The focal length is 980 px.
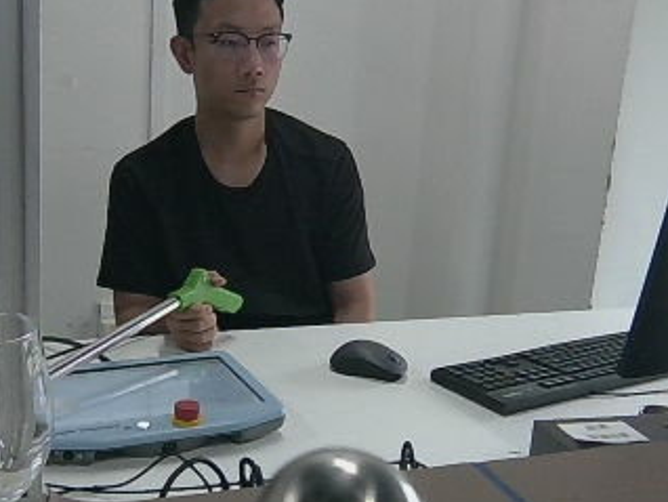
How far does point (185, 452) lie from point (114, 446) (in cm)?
8.3

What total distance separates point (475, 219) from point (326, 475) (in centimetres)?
264.0

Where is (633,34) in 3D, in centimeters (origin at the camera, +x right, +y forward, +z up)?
(68.4, 231.7, 49.6)

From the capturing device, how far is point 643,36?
2.332 metres

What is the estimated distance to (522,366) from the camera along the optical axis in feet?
4.520

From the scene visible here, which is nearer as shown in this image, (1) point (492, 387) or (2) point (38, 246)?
(2) point (38, 246)

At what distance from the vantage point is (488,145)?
2702 millimetres

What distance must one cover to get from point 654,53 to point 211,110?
118.8 centimetres

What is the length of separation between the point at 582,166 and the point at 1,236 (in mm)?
2026

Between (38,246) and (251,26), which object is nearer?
(38,246)

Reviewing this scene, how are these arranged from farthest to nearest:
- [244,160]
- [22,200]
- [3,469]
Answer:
[244,160] > [22,200] > [3,469]

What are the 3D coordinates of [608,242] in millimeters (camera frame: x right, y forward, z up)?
(667, 2442, 19)

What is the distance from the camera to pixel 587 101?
7.997ft

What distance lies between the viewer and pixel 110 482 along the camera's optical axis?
38.50 inches

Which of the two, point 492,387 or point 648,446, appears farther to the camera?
point 492,387

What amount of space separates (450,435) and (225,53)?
30.75 inches

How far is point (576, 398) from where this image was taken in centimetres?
131.6

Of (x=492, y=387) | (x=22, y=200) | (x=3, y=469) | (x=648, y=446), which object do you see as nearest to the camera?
(x=3, y=469)

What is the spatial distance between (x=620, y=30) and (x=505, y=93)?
397mm

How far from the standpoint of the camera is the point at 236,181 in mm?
1717

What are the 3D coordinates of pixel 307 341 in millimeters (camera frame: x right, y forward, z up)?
(-40, 1470, -136)

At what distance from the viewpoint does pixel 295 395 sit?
4.081 ft

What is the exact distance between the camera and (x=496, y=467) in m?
0.848
